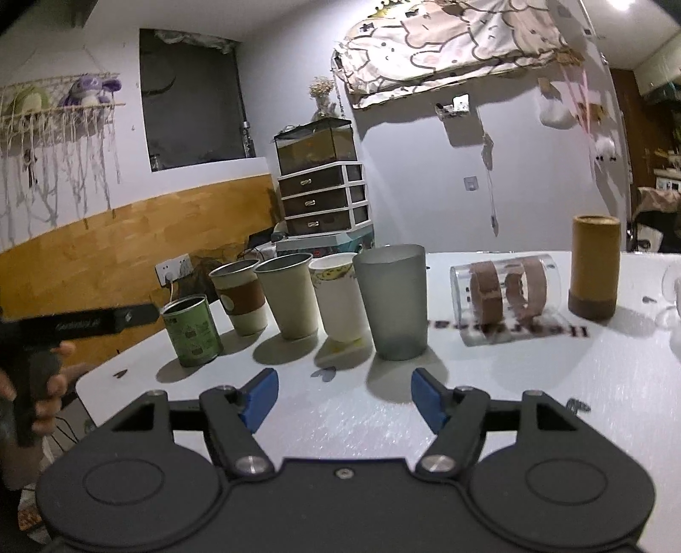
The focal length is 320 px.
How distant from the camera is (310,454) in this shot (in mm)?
229

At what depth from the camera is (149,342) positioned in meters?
0.52

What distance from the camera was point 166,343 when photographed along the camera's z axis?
0.50 metres

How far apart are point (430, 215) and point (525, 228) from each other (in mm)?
404

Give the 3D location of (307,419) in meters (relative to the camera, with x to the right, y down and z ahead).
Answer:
(-0.036, 0.111, 0.270)

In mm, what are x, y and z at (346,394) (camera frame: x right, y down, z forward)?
(-1, 95, 296)

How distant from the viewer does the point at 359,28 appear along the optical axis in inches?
41.05

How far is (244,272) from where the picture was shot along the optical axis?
440 mm

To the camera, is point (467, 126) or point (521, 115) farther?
point (467, 126)

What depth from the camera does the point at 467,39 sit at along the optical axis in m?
0.85

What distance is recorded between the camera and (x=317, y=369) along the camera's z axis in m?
0.35

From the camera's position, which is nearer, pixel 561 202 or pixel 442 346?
pixel 442 346

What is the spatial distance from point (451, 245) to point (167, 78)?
5.105 feet

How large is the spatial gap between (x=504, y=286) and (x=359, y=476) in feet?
1.06

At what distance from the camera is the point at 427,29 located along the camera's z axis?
2.983 ft

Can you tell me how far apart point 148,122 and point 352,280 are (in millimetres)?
1326

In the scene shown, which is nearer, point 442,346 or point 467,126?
point 442,346
